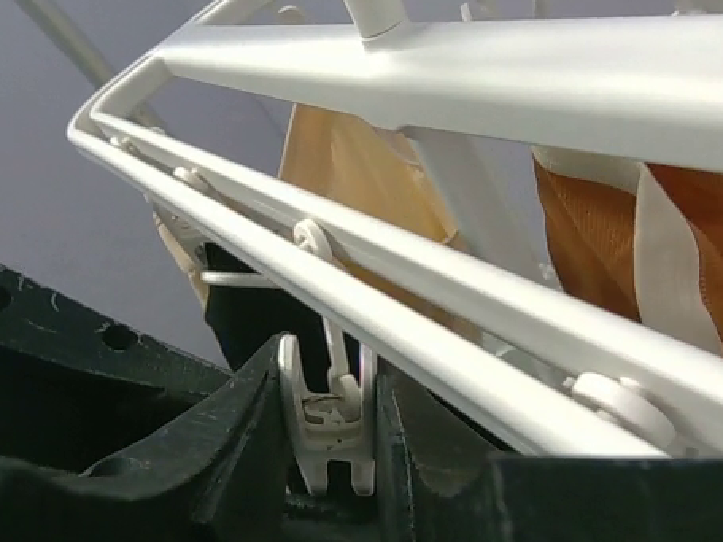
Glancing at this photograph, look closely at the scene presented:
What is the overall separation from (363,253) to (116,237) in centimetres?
66.7

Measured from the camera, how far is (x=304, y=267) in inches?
4.95

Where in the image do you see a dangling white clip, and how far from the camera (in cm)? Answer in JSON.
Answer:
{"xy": [331, 431], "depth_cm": 13.9}

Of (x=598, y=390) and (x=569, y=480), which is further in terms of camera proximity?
(x=598, y=390)

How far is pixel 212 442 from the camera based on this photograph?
0.278ft

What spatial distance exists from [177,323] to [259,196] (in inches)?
26.83

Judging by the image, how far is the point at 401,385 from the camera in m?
0.111

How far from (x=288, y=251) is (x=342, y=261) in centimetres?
1.2

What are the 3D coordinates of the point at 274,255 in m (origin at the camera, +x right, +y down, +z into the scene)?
(-0.019, -0.003, 0.133)

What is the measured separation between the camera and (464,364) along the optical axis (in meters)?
0.093

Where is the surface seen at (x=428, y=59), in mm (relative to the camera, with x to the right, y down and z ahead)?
(14, -46, 136)

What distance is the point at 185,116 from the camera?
76.0 cm

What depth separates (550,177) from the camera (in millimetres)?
245

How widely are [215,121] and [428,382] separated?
29.30 inches

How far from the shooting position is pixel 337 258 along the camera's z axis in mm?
135

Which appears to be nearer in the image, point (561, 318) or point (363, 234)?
point (561, 318)

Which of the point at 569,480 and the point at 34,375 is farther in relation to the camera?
the point at 34,375

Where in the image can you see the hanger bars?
[550,75]

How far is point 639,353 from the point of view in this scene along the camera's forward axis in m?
0.081
